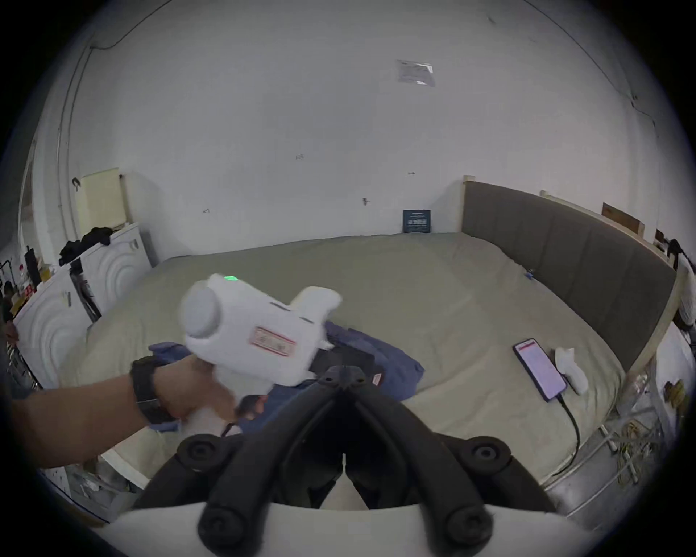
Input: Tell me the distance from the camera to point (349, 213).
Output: 112.3cm
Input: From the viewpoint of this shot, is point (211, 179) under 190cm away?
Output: yes
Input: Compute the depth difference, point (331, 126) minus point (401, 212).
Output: -24.3cm
